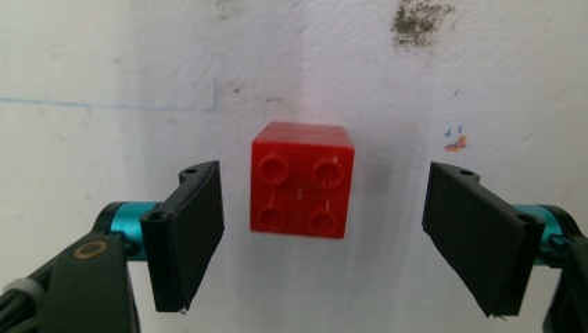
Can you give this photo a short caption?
Gripper poised around a red toy brick
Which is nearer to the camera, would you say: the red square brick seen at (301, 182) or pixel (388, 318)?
The red square brick seen at (301, 182)
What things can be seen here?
Red toy brick, two black gripper fingers, marked white surface
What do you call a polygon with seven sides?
A heptagon
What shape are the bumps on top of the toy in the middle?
They are round, like short cylinders.
